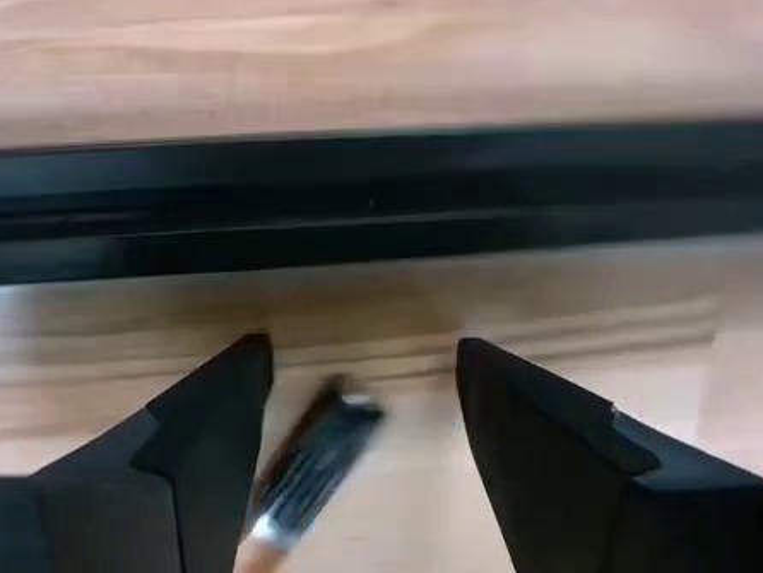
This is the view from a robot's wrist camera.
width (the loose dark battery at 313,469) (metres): 0.014
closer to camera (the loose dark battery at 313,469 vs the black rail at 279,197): black rail
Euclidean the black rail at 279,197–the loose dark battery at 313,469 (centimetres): 5.6
